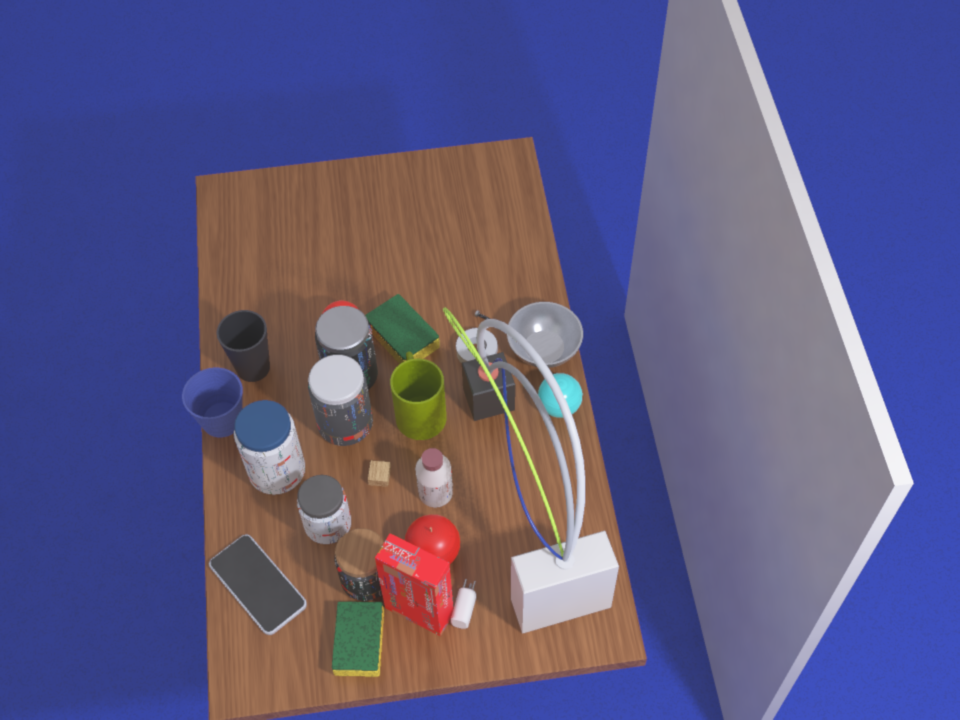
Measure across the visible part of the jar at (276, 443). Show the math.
True size: about 8.1 cm
Edges: (241, 456), (297, 437)
Size in the image = sqrt((297 - 241)^2 + (456 - 437)^2) = 59 px
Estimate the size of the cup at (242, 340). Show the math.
True size: about 10.9 cm
Edges: (240, 310), (246, 380)
Size in the image = sqrt((246 - 240)^2 + (380 - 310)^2) = 70 px
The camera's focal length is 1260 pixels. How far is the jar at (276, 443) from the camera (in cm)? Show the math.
Depth = focal length * true size / size in the image = 1260 * 8.1 / 59 = 173.0 cm
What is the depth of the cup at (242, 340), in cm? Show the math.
Depth = focal length * true size / size in the image = 1260 * 10.9 / 70 = 196.2 cm
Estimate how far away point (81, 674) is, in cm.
235.5
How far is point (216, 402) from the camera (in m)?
1.938
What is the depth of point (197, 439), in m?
2.622
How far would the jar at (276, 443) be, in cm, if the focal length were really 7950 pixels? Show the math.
Depth = focal length * true size / size in the image = 7950 * 8.1 / 59 = 1091.4 cm
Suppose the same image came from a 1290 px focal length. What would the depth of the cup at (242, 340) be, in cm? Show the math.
Depth = focal length * true size / size in the image = 1290 * 10.9 / 70 = 200.9 cm
